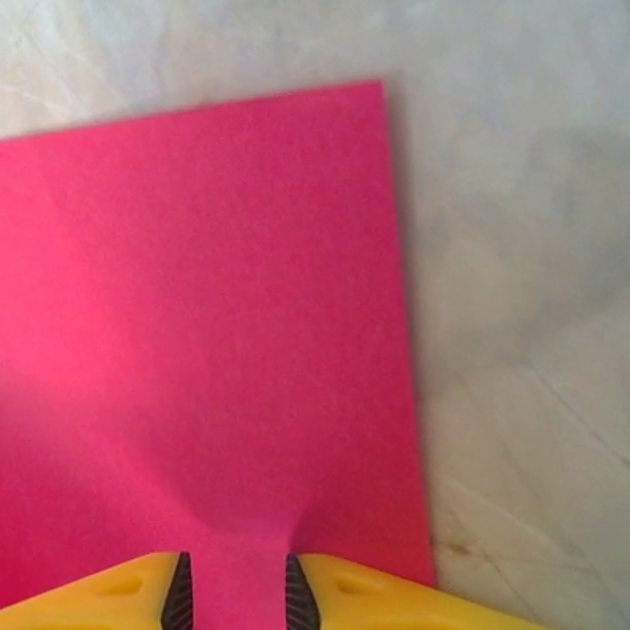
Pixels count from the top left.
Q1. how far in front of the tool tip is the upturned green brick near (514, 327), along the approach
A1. Upturned green brick not visible

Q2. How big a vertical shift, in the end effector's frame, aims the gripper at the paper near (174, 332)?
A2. Up by 0.037 m

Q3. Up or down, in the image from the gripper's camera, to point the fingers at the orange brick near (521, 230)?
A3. Not found

